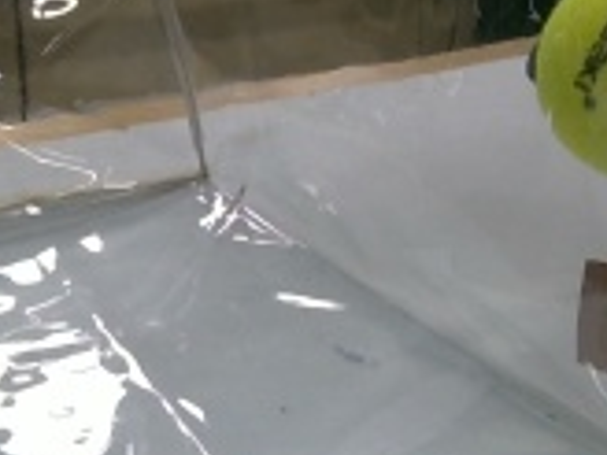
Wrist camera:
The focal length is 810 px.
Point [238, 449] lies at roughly 226 mm from the camera.
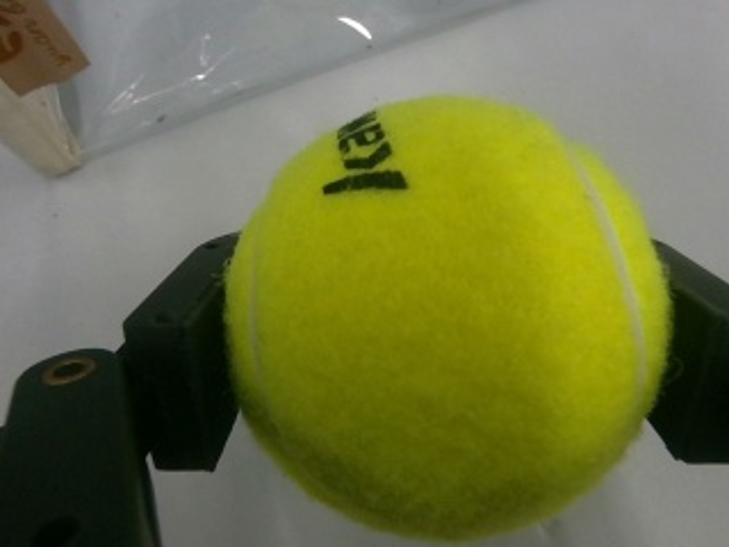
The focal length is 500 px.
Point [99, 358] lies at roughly 73 mm from the camera.
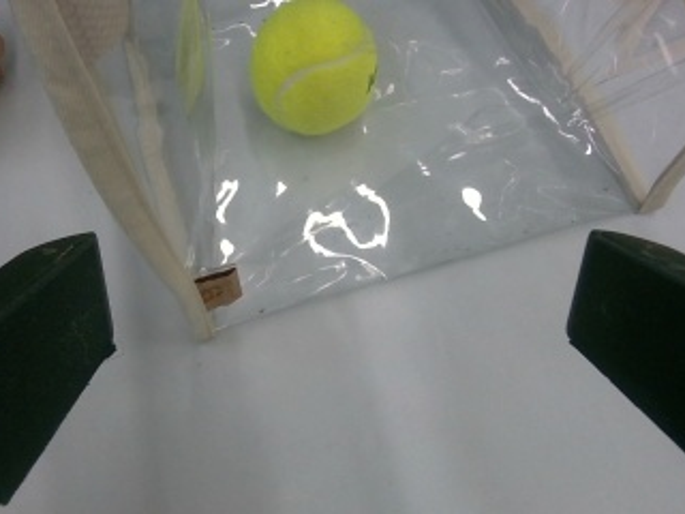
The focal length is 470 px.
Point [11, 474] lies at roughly 58 mm from the camera.
